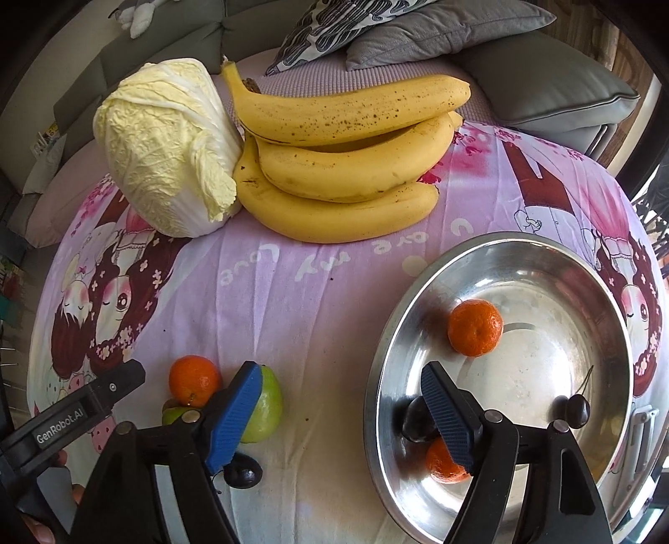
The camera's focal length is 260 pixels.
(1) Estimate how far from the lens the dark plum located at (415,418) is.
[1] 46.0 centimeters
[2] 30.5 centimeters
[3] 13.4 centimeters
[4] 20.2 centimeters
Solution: [3]
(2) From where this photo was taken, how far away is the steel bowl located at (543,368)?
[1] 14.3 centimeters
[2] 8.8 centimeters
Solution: [1]
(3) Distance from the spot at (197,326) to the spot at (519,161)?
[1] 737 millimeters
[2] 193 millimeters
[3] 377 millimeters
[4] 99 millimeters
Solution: [3]
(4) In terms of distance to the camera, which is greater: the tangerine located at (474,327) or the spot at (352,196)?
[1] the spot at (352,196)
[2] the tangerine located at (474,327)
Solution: [1]
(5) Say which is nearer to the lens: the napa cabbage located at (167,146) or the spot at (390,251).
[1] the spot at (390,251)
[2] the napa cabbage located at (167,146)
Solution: [2]
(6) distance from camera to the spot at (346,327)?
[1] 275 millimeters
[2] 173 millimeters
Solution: [2]
